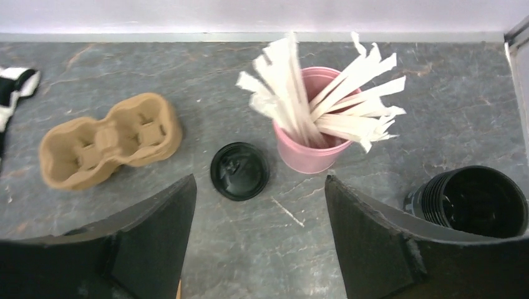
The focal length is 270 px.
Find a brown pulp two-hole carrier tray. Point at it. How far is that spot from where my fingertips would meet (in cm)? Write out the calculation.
Where the fingertips would meet: pixel (260, 180), depth ≈ 15.0 cm
Brown pulp two-hole carrier tray: pixel (88, 146), depth ≈ 45.5 cm
Ahead = object depth - fingertip depth = 45.5 - 15.0 = 30.5 cm
Right of the fingertips ≈ -29.5 cm
Down from the fingertips ≈ -2.4 cm
Straight-line distance = sqrt(ahead^2 + right^2 + down^2) = sqrt(30.5^2 + (-29.5)^2 + (-2.4)^2) = 42.5 cm
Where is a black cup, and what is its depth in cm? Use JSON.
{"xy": [471, 200], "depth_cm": 32.8}
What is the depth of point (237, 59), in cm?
50.6
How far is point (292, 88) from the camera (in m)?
0.29
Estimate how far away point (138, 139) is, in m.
0.45
